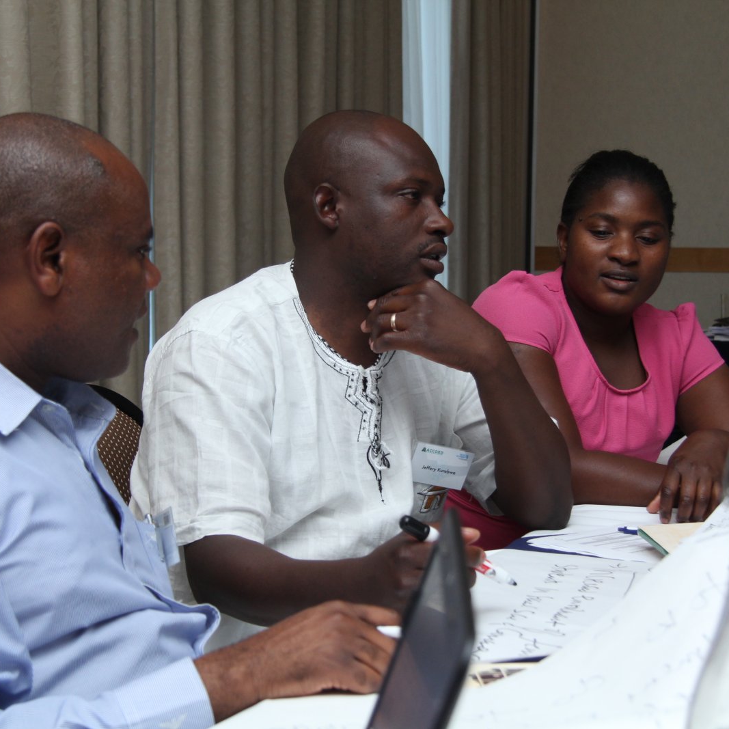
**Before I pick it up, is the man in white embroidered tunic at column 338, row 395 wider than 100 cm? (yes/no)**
no

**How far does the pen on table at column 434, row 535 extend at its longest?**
13 cm

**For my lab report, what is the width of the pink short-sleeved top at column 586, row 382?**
46 cm

